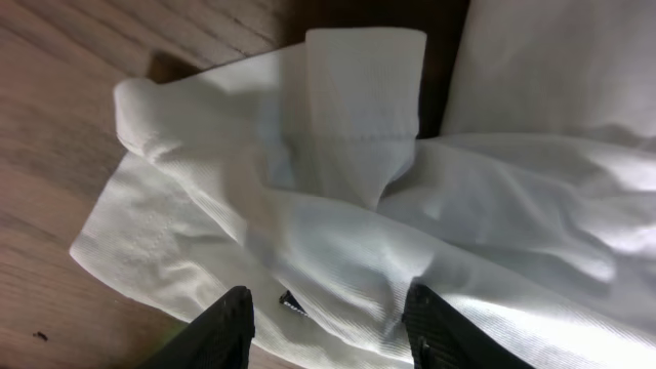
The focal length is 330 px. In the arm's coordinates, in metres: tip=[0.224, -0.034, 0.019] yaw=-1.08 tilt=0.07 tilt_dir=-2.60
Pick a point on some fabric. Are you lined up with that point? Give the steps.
Fabric: at (279, 193)
Spot straight below the gripper: (327, 302)
Error right in the picture ≈ -0.013 m
Error up in the picture ≈ 0.029 m
Picture right, in the arm's axes = (cos(yaw), sin(yaw)) = (cos(-1.08), sin(-1.08)) = (0.471, -0.882)
Picture up, in the arm's axes = (-sin(yaw), cos(yaw)) = (0.882, 0.471)
Move = error right · picture right + error up · picture up = -0.013 · (0.471, -0.882) + 0.029 · (0.882, 0.471) = (0.019, 0.025) m
Target = tip + move = (0.224, -0.034) + (0.019, 0.025) = (0.243, -0.009) m
Length of the move = √(0.019² + 0.025²) = 0.031 m
Lined up (within 0.02 m)? 0.031 ≥ 0.02, so no
